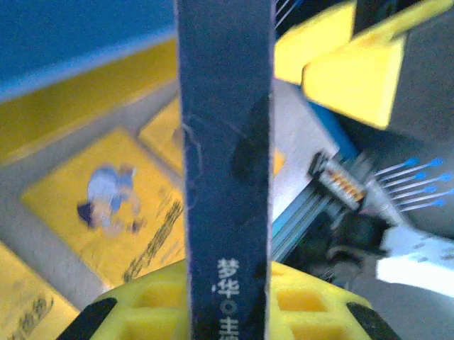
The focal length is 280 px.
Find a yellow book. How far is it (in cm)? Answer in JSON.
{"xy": [111, 205], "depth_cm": 34.3}
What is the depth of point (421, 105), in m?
0.108
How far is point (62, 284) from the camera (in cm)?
30.5
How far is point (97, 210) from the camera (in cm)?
33.5
